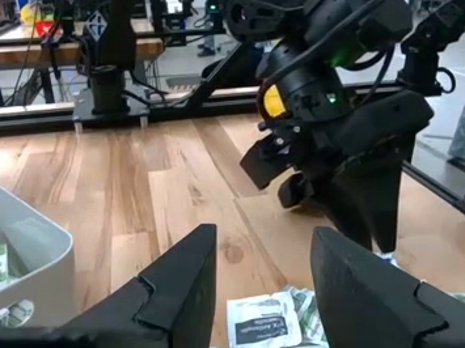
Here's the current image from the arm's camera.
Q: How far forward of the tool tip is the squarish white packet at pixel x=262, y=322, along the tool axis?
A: around 0.147 m
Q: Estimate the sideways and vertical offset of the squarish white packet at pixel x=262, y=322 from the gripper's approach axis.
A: right by 0.010 m, down by 0.139 m
